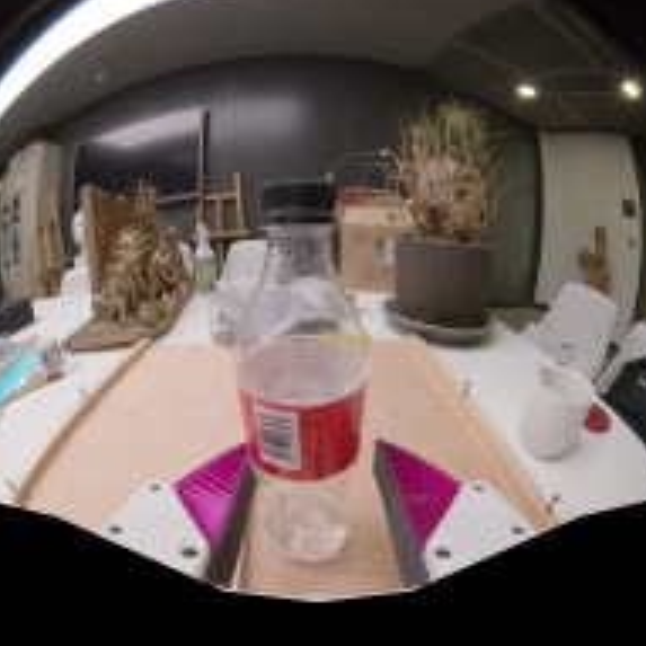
Looking through the camera, the grey planter seen at (444, 279) is about 52.8 cm away.
The segment joining the small white cup seen at (552, 414) and the grey planter seen at (444, 279) has a length of 34.8 cm.
The point at (258, 174) sits 227.5 cm from the camera.
The camera's distance to the bench seen at (143, 414) is greater than its distance to the small white cup seen at (552, 414) by 10.1 cm.
When the point at (546, 258) and the point at (184, 410) are compared by camera distance, the farther is the point at (546, 258).
